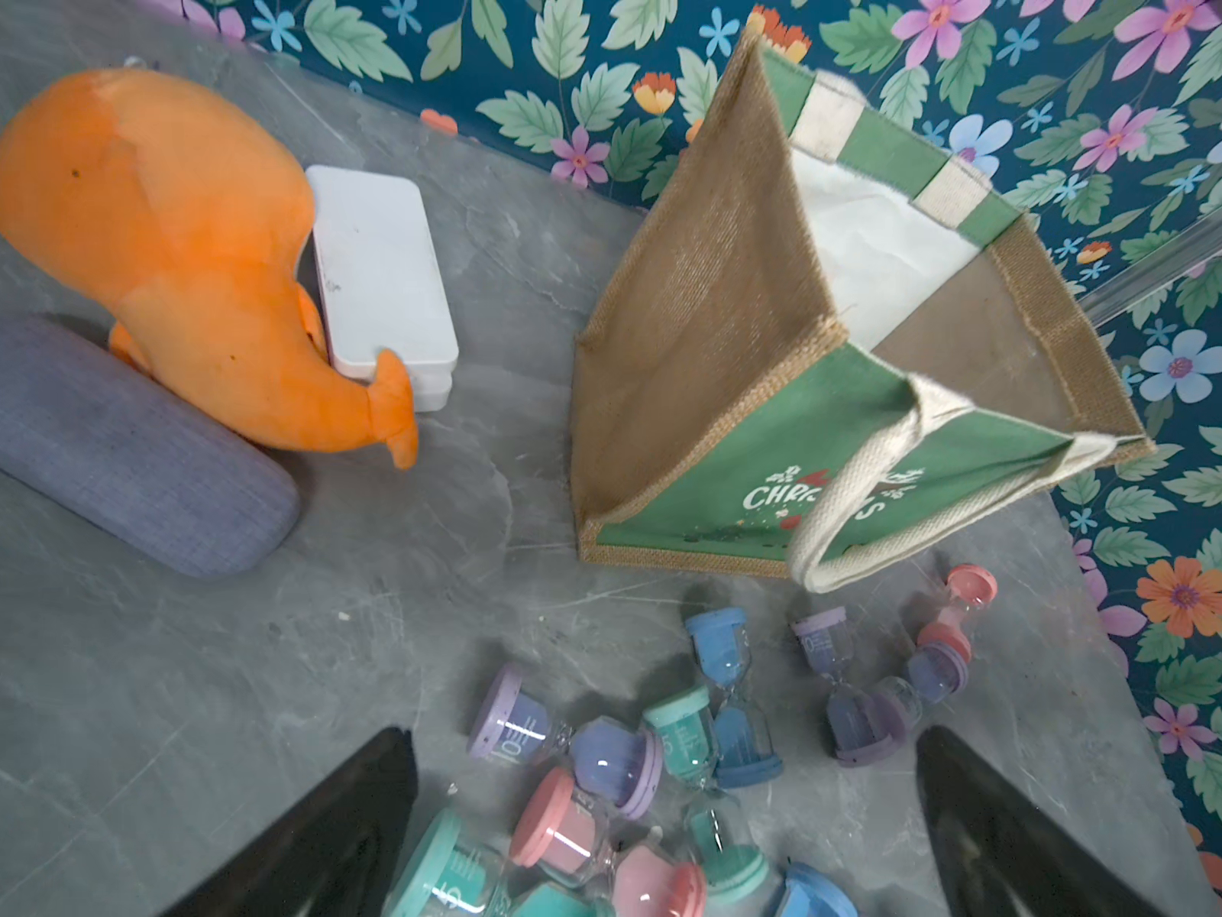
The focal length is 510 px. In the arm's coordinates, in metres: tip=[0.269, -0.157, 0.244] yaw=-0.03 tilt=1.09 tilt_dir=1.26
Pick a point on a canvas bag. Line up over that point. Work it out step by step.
Canvas bag: at (848, 374)
Spot straight below the gripper: (468, 785)
Error right in the image ≈ 0.075 m
Error up in the image ≈ 0.119 m
Image right, in the arm's axes = (cos(yaw), sin(yaw)) = (cos(-0.03), sin(-0.03)) = (1.000, -0.030)
Image up, in the arm's axes = (-sin(yaw), cos(yaw)) = (0.030, 1.000)
Move = error right * image right + error up * image up = 0.075 * (1.000, -0.030) + 0.119 * (0.030, 1.000) = (0.079, 0.117) m
Goal = tip + move = (0.269, -0.157) + (0.079, 0.117) = (0.348, -0.040) m
Length of the move = sqrt(0.079^2 + 0.117^2) = 0.141 m
Lined up already (within 0.02 m)? 0.141 >= 0.02, so no
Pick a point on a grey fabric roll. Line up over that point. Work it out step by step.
Grey fabric roll: at (74, 425)
Spot straight below the gripper: (468, 785)
Error right in the image ≈ -0.201 m
Error up in the image ≈ 0.127 m
Image right, in the arm's axes = (cos(yaw), sin(yaw)) = (cos(-0.03), sin(-0.03)) = (1.000, -0.030)
Image up, in the arm's axes = (-sin(yaw), cos(yaw)) = (0.030, 1.000)
Move = error right * image right + error up * image up = -0.201 * (1.000, -0.030) + 0.127 * (0.030, 1.000) = (-0.197, 0.133) m
Goal = tip + move = (0.269, -0.157) + (-0.197, 0.133) = (0.072, -0.024) m
Length of the move = sqrt((-0.197)^2 + 0.133^2) = 0.238 m
Lined up already (within 0.02 m)? 0.238 >= 0.02, so no
